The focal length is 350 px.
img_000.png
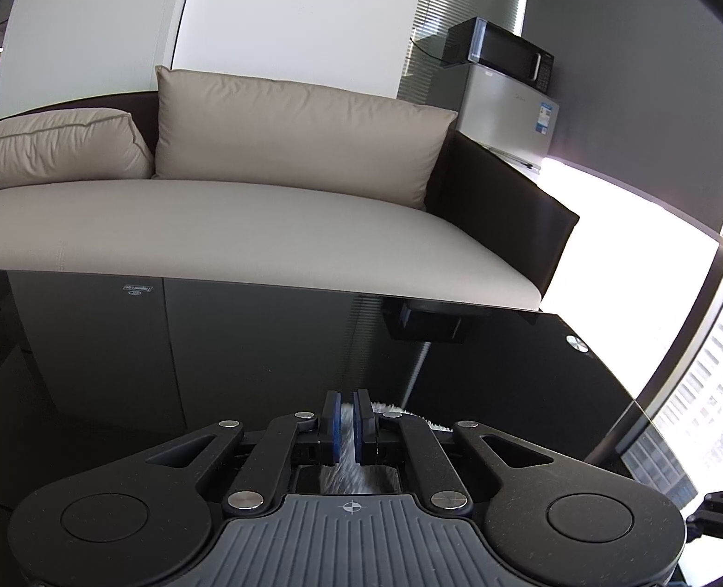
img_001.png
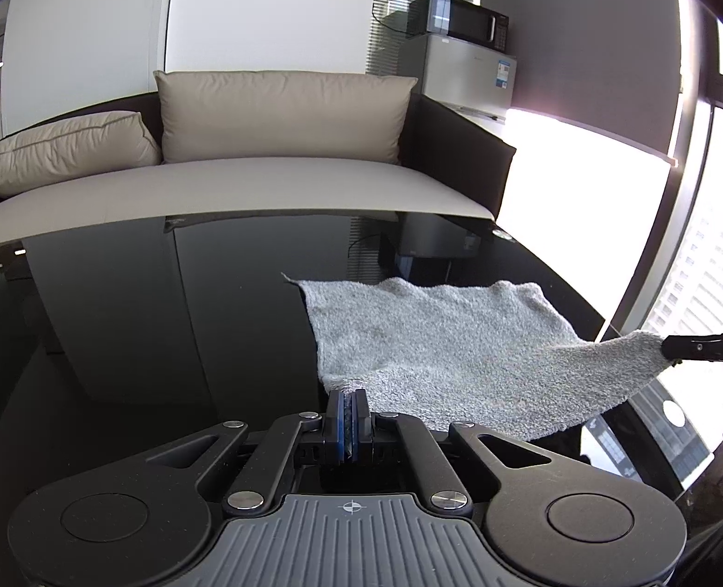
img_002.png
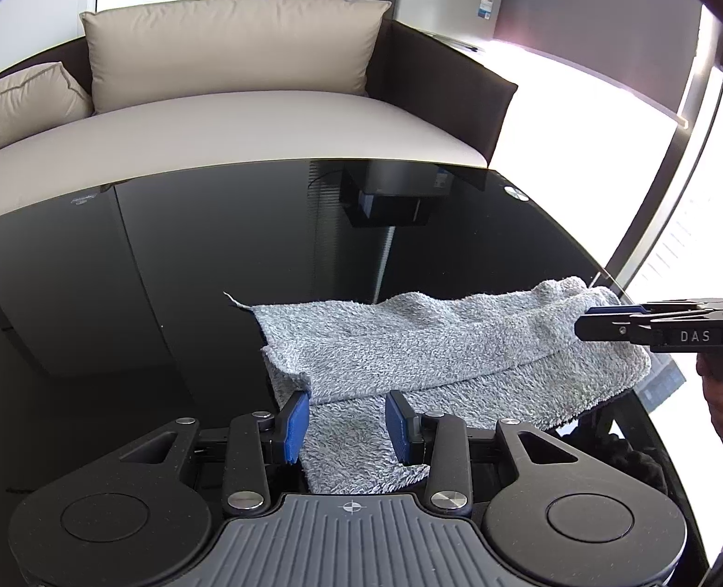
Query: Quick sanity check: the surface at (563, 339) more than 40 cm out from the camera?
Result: No
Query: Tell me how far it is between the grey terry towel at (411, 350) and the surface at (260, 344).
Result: 9.2 cm
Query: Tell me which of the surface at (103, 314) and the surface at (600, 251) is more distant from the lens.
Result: The surface at (600, 251)
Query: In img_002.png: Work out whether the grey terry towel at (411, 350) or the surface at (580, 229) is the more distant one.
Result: The surface at (580, 229)
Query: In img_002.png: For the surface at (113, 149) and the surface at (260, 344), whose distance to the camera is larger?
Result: The surface at (113, 149)
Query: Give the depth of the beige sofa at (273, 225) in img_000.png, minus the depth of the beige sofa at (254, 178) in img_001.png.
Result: -19.4 cm
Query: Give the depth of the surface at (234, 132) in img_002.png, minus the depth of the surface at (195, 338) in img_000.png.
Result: 27.1 cm
